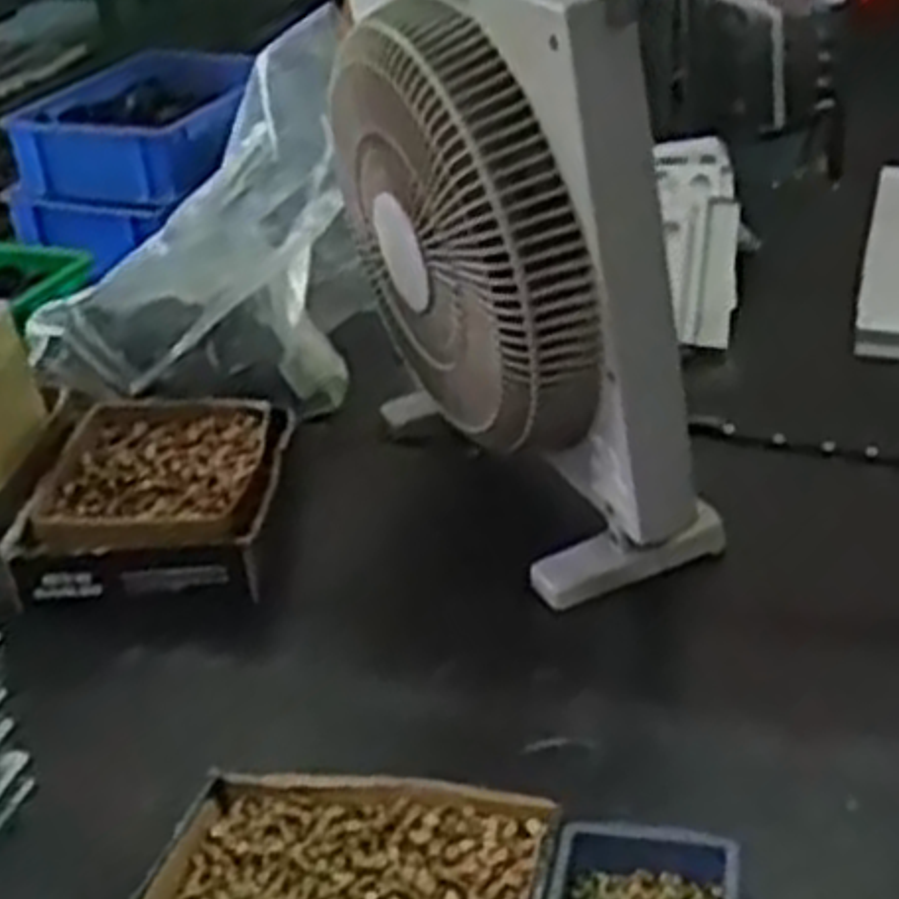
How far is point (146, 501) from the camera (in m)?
1.135
